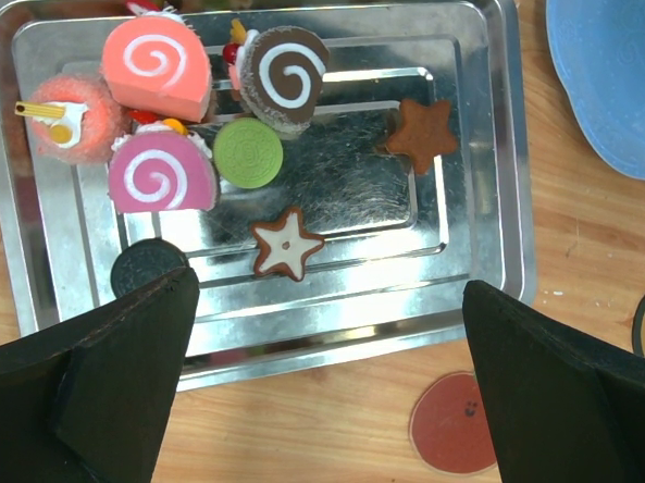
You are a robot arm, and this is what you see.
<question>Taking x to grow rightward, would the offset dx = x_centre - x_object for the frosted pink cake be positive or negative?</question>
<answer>Positive.</answer>
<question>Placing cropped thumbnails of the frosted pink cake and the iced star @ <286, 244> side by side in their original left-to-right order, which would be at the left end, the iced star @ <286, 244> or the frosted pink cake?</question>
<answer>The frosted pink cake.</answer>
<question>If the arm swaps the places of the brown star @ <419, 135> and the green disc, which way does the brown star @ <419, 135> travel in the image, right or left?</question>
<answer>Left.</answer>
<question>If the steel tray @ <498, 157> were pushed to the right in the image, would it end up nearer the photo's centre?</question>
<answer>No.</answer>
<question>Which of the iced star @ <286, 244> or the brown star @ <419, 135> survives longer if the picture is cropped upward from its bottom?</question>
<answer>The brown star.</answer>
